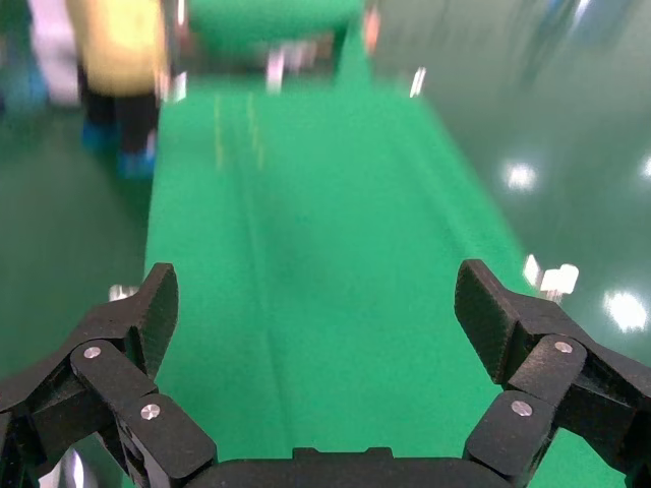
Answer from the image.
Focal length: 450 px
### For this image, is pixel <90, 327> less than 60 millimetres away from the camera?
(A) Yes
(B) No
(B)

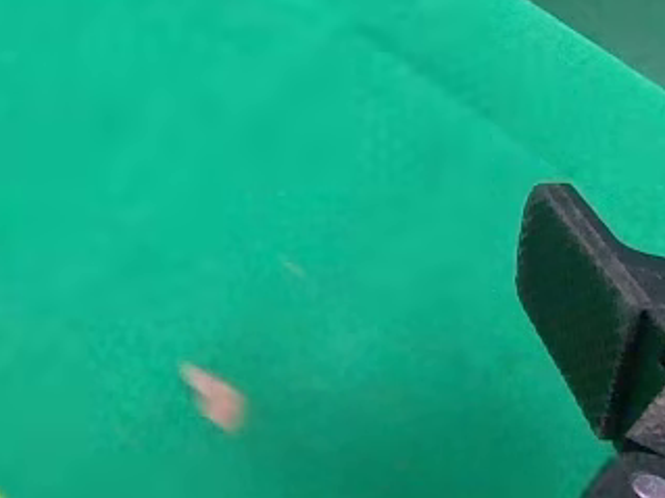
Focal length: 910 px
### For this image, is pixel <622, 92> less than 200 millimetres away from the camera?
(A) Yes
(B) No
(B)

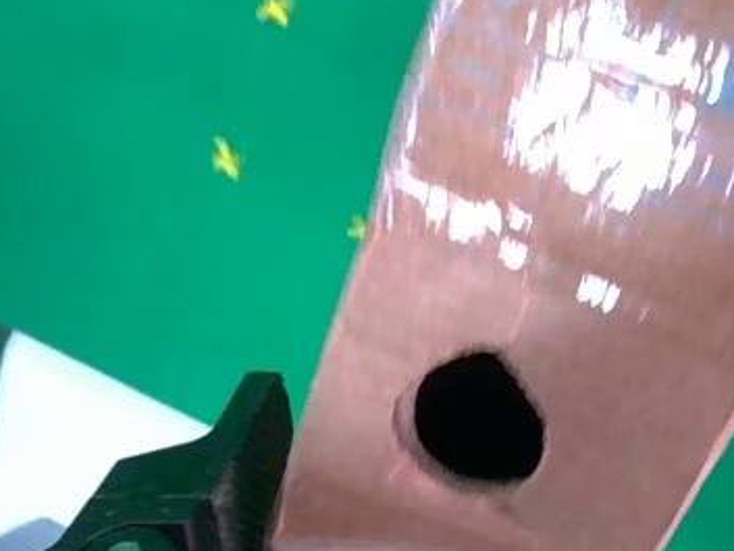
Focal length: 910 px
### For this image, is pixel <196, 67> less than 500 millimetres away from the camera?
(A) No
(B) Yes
(B)

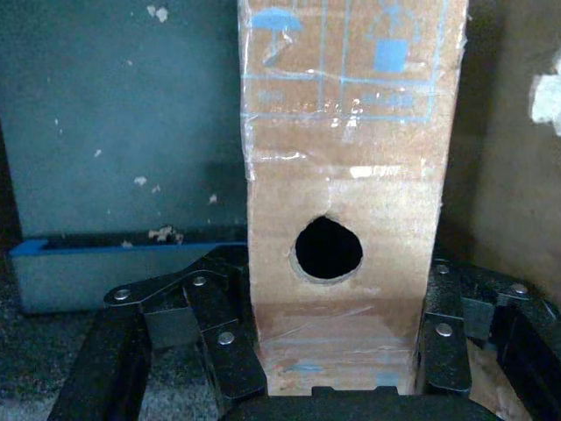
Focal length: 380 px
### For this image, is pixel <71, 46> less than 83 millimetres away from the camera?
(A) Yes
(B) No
(B)

